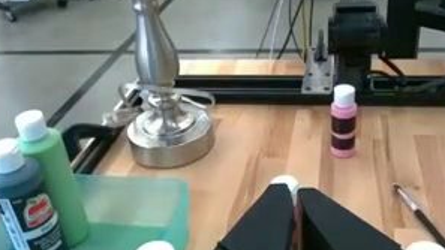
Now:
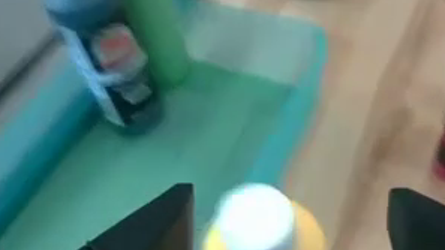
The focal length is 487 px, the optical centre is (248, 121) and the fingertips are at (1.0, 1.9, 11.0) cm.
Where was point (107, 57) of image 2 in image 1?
[31, 217]
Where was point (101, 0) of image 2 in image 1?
[28, 176]
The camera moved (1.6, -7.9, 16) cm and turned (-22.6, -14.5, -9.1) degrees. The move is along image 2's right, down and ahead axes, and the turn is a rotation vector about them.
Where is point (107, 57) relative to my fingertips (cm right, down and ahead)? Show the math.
Same point in image 1: (31, 217)
Lens distortion: small
Without the rotation = (31, 217) rotated by (22.6, 14.5, 9.1) degrees = (169, -2)
Parallax in x = 169 − 107 = 62 px
Pixels from centre = 169 − 248 = -79 px
Depth = (focal length × move right − pixels from centre × move ahead) ÷ parallax = (487 × 1.6 − (-79) × 16) ÷ 62 = (779.2 − (-1264)) ÷ 62 = 2043.2 ÷ 62 = 33.0 cm
Right of the camera = (x − centre x) × depth ÷ focal length = (107 − 248) × 33.0 ÷ 487 = -9.6 cm
Down from the camera = (y − centre y) × depth ÷ focal length = (57 − 121) × 33.0 ÷ 487 = -4.3 cm
Offset = (right, down, depth) − fingertips = (-9.6, -4.3, 33.0) − (1.0, 1.9, 11.0) = (-10.6, -6.2, 22.0) cm
Would the fingertips close on that exact spot? no
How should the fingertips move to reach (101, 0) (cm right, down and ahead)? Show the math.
Same point in image 1: (28, 176)
Lens distortion: small
Without the rotation = (28, 176) rotated by (22.6, 14.5, 9.1) degrees = (168, -42)
Parallax in x = 168 − 101 = 67 px
Pixels from centre = 168 − 248 = -80 px
Depth = (focal length × move right − pixels from centre × move ahead) ÷ parallax = (487 × 1.6 − (-80) × 16) ÷ 67 = (779.2 − (-1280)) ÷ 67 = 2059.2 ÷ 67 = 30.7 cm
Right of the camera = (x − centre x) × depth ÷ focal length = (101 − 248) × 30.7 ÷ 487 = -9.3 cm
Down from the camera = (y − centre y) × depth ÷ focal length = (0 − 121) × 30.7 ÷ 487 = -7.6 cm
Offset = (right, down, depth) − fingertips = (-9.3, -7.6, 30.7) − (1.0, 1.9, 11.0) = (-10.3, -9.5, 19.7) cm
Would the fingertips close on that exact spot? no
